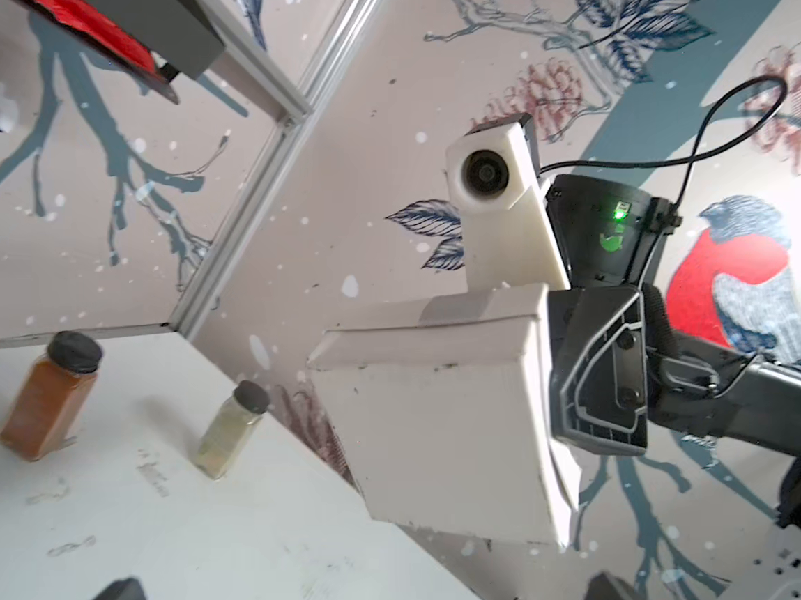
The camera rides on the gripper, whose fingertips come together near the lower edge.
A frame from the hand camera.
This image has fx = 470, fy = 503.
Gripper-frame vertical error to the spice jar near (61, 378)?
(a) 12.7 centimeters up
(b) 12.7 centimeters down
(b) 12.7 centimeters down
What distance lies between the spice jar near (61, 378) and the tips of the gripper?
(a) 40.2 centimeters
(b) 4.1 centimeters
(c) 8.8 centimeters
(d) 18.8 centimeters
(a) 40.2 centimeters
